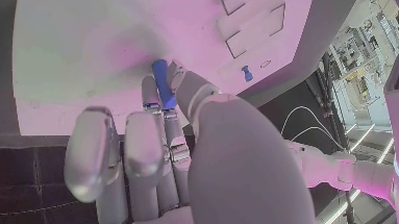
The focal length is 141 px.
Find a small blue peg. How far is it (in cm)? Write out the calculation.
Pixel: (163, 83)
Edges: (158, 61), (170, 108)
Span in pixels = √((170 - 158)² + (108 - 61)²) = 49 px
Actual span ≈ 4.3 cm
Depth = focal length × actual span / span in pixels = 141 × 4.3 / 49 = 12.4 cm
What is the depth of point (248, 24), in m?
0.122
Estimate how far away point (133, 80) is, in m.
0.149
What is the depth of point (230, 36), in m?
0.128
